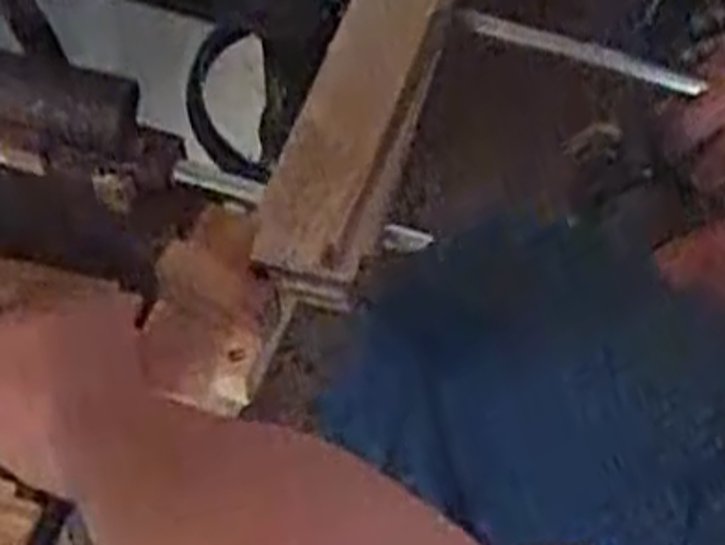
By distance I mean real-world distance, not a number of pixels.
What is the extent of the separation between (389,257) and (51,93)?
19.7cm

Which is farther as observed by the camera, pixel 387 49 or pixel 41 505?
pixel 387 49

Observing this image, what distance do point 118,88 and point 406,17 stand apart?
0.580 ft

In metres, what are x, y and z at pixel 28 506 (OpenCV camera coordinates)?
(-0.158, 0.111, 0.578)

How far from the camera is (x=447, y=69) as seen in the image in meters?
0.70

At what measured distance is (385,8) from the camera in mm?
692

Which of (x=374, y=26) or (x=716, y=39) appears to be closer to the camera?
(x=374, y=26)

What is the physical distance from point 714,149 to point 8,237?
43.5 cm

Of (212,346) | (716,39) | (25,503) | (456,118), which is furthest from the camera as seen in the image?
(716,39)

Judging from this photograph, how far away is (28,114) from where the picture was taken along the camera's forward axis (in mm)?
630

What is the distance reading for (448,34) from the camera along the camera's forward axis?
2.318ft

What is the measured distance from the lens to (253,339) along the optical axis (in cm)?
65.4

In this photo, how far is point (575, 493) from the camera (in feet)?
2.88

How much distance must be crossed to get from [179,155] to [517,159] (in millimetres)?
223

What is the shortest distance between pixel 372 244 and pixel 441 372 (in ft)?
0.51

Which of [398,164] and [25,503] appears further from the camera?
[398,164]

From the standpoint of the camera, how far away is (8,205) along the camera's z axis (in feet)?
2.37

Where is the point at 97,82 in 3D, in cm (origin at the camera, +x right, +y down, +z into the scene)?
(-13.3, -9.5, 61.3)

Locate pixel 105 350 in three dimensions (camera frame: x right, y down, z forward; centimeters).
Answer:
(-12.9, 3.9, 61.3)

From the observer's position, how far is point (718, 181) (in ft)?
2.32

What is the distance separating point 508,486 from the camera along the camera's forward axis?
0.83m

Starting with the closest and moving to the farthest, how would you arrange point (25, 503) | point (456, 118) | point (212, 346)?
point (25, 503), point (212, 346), point (456, 118)

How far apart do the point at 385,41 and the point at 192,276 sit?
17.7cm
